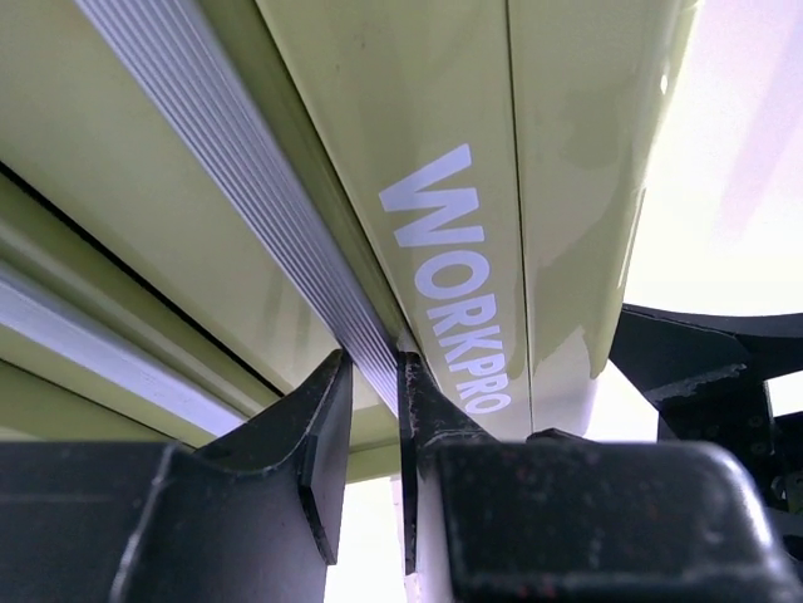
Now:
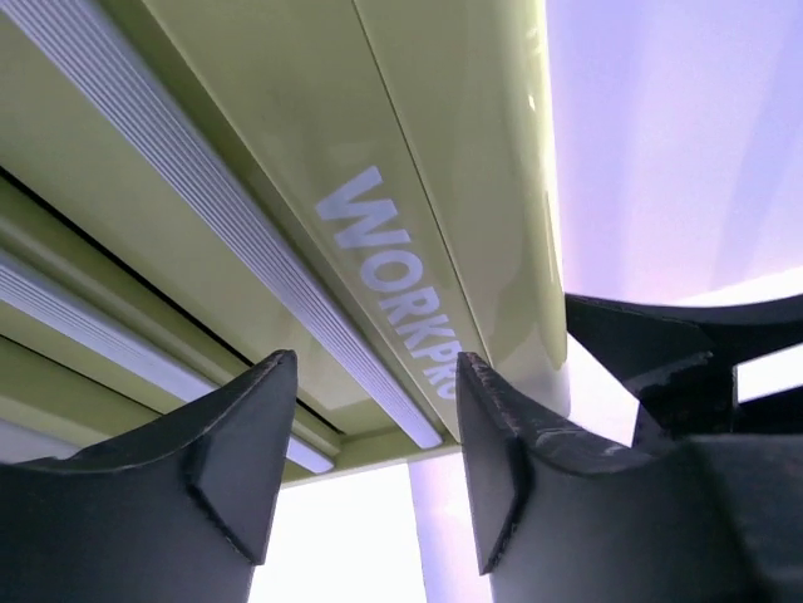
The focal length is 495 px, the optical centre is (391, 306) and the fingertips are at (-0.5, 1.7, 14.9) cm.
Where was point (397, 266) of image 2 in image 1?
[460, 270]
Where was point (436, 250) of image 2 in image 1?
[509, 252]
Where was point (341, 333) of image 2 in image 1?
[372, 339]
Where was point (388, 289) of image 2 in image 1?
[442, 296]
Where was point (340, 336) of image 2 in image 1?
[370, 342]
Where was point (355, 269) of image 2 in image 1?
[410, 272]
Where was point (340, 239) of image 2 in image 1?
[400, 235]
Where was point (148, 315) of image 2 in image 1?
[149, 324]
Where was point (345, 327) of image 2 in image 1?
[378, 333]
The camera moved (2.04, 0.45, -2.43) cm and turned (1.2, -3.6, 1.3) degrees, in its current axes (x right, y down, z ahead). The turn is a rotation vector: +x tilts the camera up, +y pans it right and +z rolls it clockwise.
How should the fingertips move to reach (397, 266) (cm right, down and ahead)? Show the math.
Same point in image 1: (460, 270)
Lens distortion: small
Corrected for the turn = (460, 270) rotated by (-1.2, 3.6, -1.3) degrees = (491, 278)
Disparity in x = 491 - 397 = 94 px
Pixels from centre = 491 - 391 = 100 px
Depth = (focal length * move right - pixels from centre * move ahead) / disparity = (495 * 2.04 - 100 * (-2.43)) / 94 = (1009.8 - (-243)) / 94 = 1252.8 / 94 = 13.3 cm
Right of the camera = (x - centre x) * depth / focal length = (397 - 391) * 13.3 / 495 = 0.2 cm
Down from the camera = (y - centre y) * depth / focal length = (266 - 306) * 13.3 / 495 = -1.1 cm
From the fingertips = (right, down, depth) - fingertips = (0.2, -1.1, 13.3) - (-0.5, 1.7, 14.9) = (0.7, -2.8, -1.6) cm
Between the fingers? no
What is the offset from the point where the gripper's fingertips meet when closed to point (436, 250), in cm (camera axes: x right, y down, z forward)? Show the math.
Same point in image 1: (509, 252)
Lens distortion: small
Corrected for the turn = (509, 252) rotated by (-1.2, 3.6, -1.3) degrees = (541, 259)
Disparity in x = 541 - 436 = 105 px
Pixels from centre = 541 - 391 = 150 px
Depth = (focal length * move right - pixels from centre * move ahead) / disparity = (495 * 2.04 - 150 * (-2.43)) / 105 = (1009.8 - (-364.5)) / 105 = 1374.3 / 105 = 13.1 cm
Right of the camera = (x - centre x) * depth / focal length = (436 - 391) * 13.1 / 495 = 1.2 cm
Down from the camera = (y - centre y) * depth / focal length = (250 - 306) * 13.1 / 495 = -1.5 cm
From the fingertips = (right, down, depth) - fingertips = (1.2, -1.5, 13.1) - (-0.5, 1.7, 14.9) = (1.7, -3.2, -1.8) cm
Between the fingers? no
